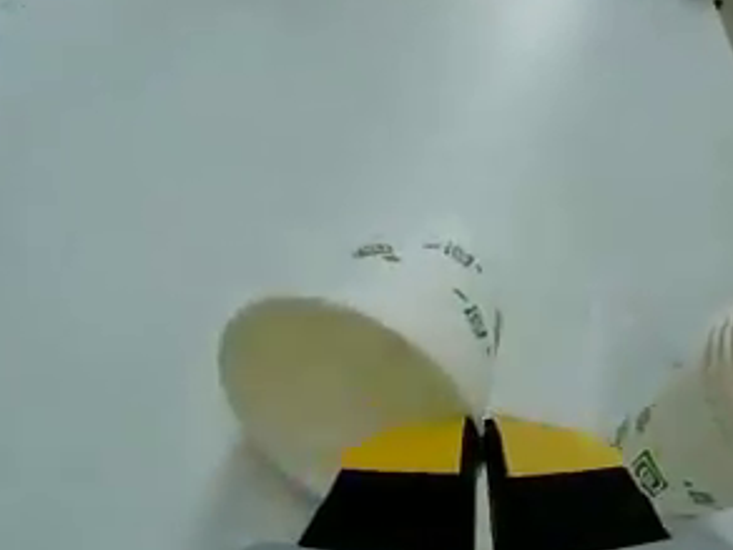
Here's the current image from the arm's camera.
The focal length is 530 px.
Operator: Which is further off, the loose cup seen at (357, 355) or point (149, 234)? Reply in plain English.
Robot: Given the loose cup seen at (357, 355) and point (149, 234), the farther one from the lens is point (149, 234).
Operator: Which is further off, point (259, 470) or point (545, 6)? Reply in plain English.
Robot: Given point (259, 470) and point (545, 6), the farther one from the lens is point (545, 6).
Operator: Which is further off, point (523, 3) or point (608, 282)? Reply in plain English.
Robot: Given point (523, 3) and point (608, 282), the farther one from the lens is point (523, 3).
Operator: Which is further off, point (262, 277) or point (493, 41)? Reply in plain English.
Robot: Given point (262, 277) and point (493, 41), the farther one from the lens is point (493, 41).
